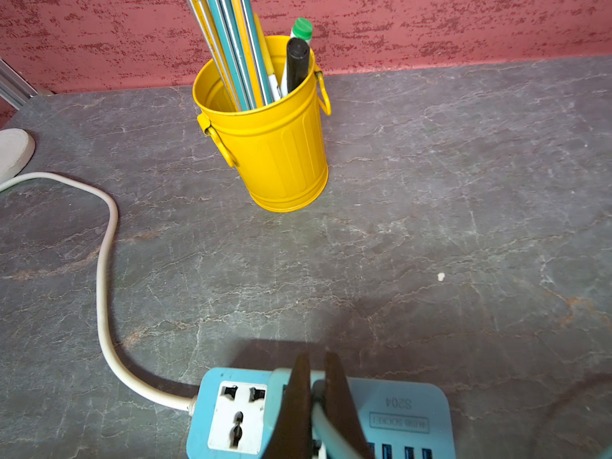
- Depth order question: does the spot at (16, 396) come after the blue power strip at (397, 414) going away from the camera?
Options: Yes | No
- Yes
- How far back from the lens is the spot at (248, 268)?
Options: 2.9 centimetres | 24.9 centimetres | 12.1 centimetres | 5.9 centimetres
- 24.9 centimetres
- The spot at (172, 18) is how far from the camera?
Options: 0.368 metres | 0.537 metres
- 0.368 metres
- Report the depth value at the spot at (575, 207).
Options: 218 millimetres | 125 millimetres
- 218 millimetres
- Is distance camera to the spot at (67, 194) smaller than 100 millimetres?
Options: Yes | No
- No
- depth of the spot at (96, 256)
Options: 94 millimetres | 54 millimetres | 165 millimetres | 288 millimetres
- 288 millimetres
